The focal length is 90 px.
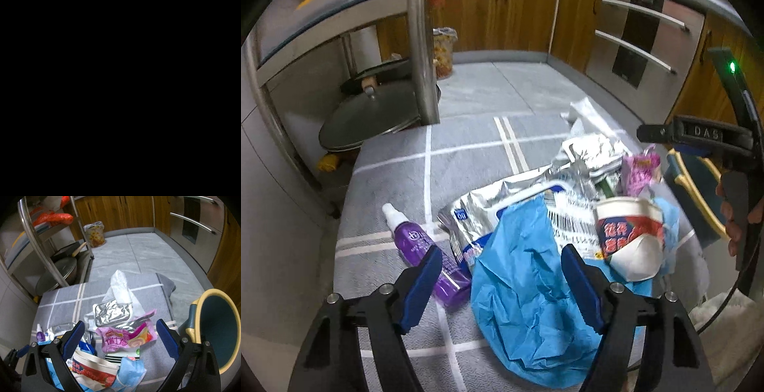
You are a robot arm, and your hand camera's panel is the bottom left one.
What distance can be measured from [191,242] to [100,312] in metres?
0.787

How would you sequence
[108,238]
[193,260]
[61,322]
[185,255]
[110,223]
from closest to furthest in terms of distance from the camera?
1. [61,322]
2. [193,260]
3. [185,255]
4. [110,223]
5. [108,238]

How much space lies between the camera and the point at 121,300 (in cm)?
20.4

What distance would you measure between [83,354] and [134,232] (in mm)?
1483

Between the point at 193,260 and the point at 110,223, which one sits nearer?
the point at 193,260

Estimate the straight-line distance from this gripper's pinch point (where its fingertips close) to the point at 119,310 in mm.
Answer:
68

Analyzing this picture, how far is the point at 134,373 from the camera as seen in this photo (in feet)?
0.371

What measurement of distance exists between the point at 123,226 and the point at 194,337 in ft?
4.675

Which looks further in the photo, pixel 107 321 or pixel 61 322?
pixel 61 322

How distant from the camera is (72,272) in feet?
1.427

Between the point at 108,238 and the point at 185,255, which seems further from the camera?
the point at 108,238

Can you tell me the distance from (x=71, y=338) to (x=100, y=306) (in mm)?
150

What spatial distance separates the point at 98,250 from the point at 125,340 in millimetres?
1076

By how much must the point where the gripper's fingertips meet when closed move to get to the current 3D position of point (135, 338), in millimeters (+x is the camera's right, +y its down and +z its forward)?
(22, 30, 5)

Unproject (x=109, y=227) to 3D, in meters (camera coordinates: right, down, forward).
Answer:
(-0.160, -0.971, 1.061)

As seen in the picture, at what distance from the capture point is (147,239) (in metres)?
1.001

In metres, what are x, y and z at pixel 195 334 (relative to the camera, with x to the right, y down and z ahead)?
(0.159, 0.083, 0.137)

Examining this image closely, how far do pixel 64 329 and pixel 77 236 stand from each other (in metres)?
1.450

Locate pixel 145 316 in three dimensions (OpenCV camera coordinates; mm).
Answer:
(42, 36, 156)

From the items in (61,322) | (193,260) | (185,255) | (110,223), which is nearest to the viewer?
(61,322)

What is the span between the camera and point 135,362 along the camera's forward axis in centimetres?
13.0

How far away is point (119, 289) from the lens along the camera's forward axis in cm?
22.0

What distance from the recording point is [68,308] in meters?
0.269

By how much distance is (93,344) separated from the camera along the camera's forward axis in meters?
0.199

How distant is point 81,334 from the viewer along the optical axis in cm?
9.6

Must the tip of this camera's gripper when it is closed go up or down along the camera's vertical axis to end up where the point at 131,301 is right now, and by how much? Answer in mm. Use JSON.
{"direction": "up", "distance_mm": 24}

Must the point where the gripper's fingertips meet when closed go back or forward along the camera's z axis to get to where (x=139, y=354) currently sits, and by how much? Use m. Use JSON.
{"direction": "forward", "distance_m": 0.026}
